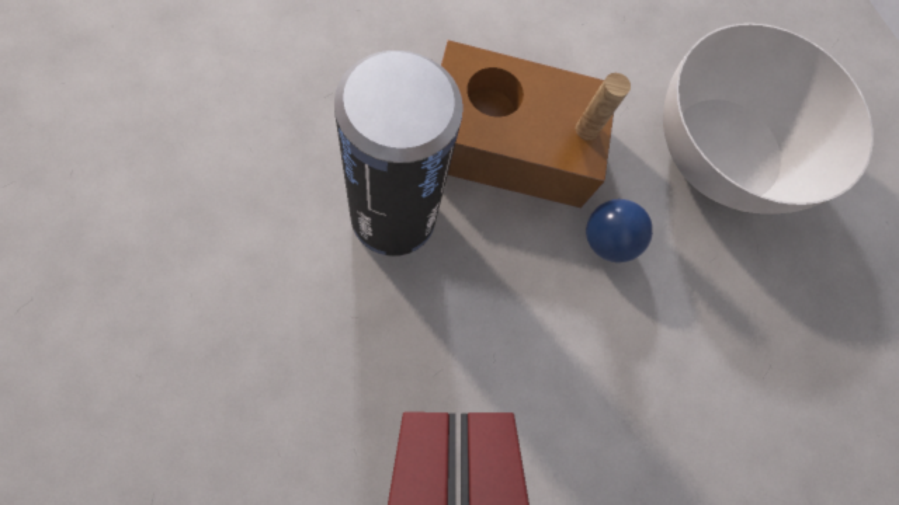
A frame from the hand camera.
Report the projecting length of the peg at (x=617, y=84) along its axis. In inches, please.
1.9
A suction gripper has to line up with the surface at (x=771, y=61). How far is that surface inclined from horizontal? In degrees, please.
71
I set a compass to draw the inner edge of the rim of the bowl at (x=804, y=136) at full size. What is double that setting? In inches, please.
4.9
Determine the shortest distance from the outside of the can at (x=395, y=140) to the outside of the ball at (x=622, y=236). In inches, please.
3.7
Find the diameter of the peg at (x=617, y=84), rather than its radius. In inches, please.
0.6
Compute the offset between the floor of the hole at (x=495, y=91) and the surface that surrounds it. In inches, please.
0.9
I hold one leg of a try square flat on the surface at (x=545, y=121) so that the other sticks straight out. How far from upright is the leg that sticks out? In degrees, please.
0
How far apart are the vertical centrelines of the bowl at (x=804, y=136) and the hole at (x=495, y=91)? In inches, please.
6.8
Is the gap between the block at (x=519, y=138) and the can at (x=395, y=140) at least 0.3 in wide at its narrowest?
yes
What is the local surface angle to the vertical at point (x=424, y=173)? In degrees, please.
0
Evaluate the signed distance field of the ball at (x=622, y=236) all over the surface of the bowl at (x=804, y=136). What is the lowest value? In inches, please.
1.5
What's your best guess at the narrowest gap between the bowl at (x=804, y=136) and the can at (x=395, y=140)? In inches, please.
5.9
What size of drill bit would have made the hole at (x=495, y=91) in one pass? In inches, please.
1.4
